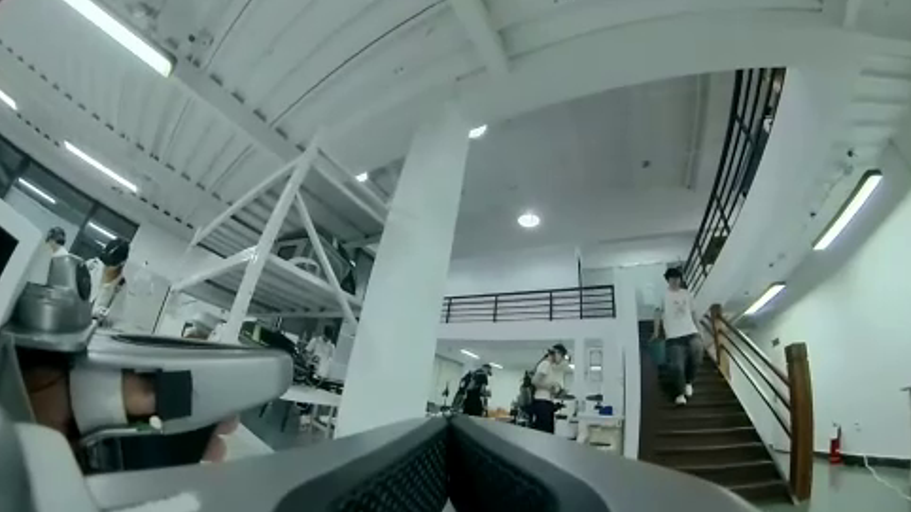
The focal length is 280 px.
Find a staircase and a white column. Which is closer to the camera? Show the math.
Staircase: at (707, 418), depth ≈ 210.1 cm
White column: at (409, 288), depth ≈ 108.5 cm
Compare the depths: 108.5 < 210.1
Answer: white column
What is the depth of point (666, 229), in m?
5.269
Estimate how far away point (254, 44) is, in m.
1.331
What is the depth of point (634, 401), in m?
2.068
